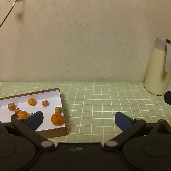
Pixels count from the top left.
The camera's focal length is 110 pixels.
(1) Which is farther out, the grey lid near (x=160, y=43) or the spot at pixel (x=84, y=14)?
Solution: The spot at pixel (x=84, y=14), I'd say.
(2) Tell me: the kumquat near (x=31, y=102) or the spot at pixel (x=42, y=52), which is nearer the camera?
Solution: The kumquat near (x=31, y=102) is nearer.
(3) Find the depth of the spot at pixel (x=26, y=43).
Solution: The spot at pixel (x=26, y=43) sits about 50 cm away.
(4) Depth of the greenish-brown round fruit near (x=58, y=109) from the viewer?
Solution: Approximately 37 cm.
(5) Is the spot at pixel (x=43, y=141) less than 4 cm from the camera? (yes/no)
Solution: no
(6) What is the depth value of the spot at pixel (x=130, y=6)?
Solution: Estimated at 38 cm.
